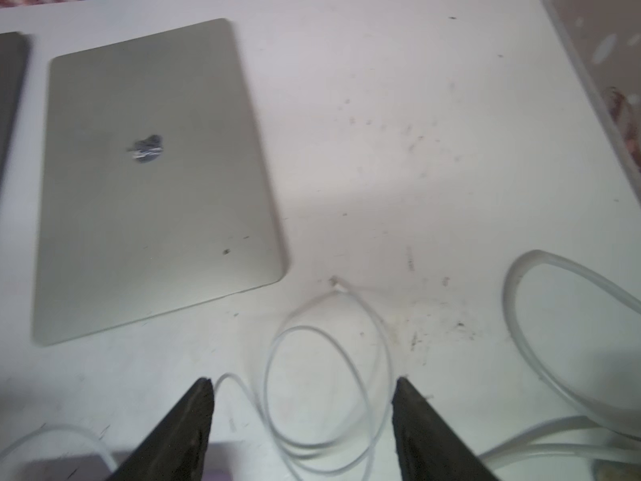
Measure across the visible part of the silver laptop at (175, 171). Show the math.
True span ≈ 21.7 cm
Endpoints: (41, 203), (261, 151)
Span in the image = √((261 - 41)² + (203 - 151)²) = 226 px
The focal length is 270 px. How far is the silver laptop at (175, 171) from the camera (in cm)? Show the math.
Depth = focal length × true span / span in the image = 270 × 21.7 / 226 = 25.9 cm
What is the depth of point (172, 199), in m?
0.255
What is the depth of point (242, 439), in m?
0.206
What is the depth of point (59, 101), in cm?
29.7
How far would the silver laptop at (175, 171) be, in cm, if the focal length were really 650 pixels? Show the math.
Depth = focal length × true span / span in the image = 650 × 21.7 / 226 = 62.4 cm
